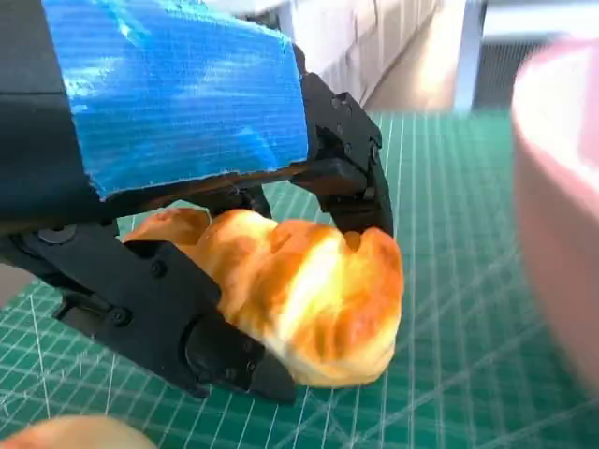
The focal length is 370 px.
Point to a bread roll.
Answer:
[309, 300]

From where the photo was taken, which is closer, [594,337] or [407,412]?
[594,337]

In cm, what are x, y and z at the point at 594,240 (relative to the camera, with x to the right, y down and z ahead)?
(5.5, 0.3, 6.7)

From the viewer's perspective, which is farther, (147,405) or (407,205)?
(407,205)

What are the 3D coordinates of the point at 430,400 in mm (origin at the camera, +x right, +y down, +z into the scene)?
(50, 65, 137)

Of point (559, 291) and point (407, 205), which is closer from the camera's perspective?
point (559, 291)

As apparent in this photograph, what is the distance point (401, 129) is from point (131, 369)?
289 millimetres

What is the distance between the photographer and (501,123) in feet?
1.071

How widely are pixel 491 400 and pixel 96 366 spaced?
165 millimetres

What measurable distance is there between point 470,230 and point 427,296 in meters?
0.062

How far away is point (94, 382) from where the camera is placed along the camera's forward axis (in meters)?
0.157

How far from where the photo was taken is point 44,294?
0.205 metres

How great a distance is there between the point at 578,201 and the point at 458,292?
118 mm

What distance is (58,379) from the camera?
160mm

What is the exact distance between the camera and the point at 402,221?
22.8cm

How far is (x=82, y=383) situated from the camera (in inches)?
6.18

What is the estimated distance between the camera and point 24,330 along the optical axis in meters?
0.185

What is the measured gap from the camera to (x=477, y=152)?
0.289 meters
